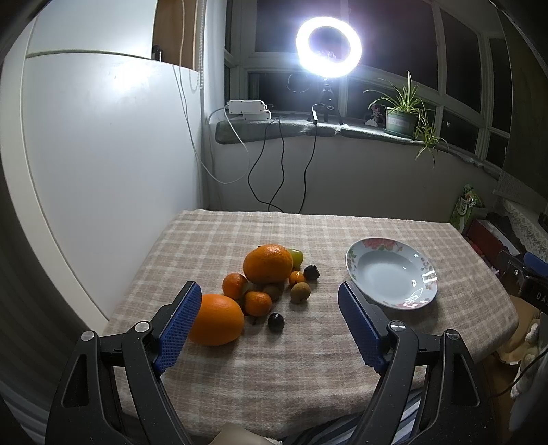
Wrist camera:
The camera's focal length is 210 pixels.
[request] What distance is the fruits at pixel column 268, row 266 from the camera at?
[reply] I'd say 289 mm.
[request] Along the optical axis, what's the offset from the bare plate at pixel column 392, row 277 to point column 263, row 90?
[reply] Around 920 mm deeper.
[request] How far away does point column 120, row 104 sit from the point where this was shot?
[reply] Close to 247 mm.
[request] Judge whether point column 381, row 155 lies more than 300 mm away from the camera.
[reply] yes
